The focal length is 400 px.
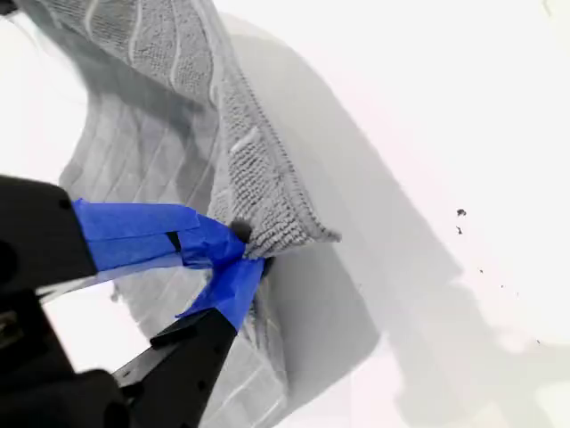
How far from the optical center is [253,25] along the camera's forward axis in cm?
22.4

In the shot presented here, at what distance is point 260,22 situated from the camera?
0.222 metres
